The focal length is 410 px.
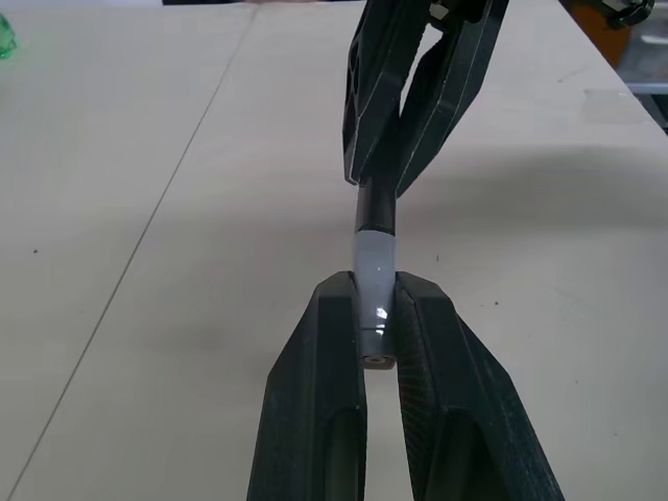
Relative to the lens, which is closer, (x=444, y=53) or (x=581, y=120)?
(x=444, y=53)

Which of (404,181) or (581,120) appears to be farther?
(581,120)

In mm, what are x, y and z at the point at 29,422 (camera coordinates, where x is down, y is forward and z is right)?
(77, 184, -138)

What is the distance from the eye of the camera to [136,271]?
238 mm

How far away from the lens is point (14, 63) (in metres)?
0.45

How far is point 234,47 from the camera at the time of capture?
461 millimetres

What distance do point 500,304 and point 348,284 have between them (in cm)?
15.6

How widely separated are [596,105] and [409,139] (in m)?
0.34

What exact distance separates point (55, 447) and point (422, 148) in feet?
0.64

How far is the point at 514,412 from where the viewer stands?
2.45 inches

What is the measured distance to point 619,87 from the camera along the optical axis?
38.0 centimetres

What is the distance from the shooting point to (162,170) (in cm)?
30.5

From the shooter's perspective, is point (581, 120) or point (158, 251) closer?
point (158, 251)

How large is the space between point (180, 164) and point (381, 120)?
0.24 metres

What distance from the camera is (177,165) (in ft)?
1.01

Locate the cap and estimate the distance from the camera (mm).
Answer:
(374, 280), 92 mm

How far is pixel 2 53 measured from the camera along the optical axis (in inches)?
18.50

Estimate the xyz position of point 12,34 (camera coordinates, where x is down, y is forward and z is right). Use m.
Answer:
(-0.256, 0.477, -0.380)
